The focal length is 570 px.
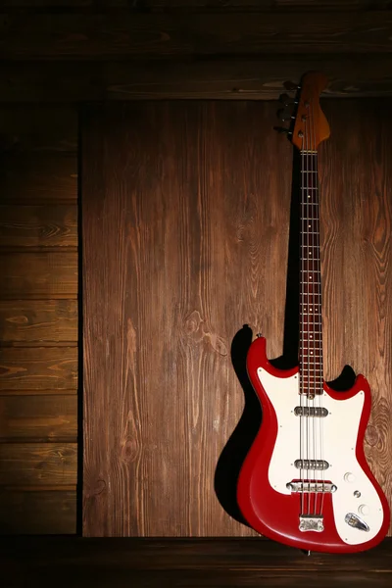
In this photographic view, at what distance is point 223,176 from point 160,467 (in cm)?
90

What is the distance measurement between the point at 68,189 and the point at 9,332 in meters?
0.47

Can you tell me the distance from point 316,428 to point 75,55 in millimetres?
1312

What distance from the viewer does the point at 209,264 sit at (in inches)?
67.7

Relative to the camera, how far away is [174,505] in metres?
1.69

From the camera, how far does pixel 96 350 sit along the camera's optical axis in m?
1.70

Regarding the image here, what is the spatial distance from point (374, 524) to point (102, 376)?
0.86 m

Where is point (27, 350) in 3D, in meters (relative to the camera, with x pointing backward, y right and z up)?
(-1.73, -0.51, -0.17)

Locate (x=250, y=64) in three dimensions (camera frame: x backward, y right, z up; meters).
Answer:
(-1.73, 0.17, 0.70)

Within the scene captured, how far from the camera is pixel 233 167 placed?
5.68 feet

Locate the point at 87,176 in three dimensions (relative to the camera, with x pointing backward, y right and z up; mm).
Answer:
(-1726, -331, 357)

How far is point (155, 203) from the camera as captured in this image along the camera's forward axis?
5.66 feet

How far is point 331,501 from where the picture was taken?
151cm

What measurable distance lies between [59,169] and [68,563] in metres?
1.14

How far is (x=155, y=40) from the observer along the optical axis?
5.64 ft

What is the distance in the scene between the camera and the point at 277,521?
151cm

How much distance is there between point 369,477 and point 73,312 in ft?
3.19

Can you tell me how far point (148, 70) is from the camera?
173 cm
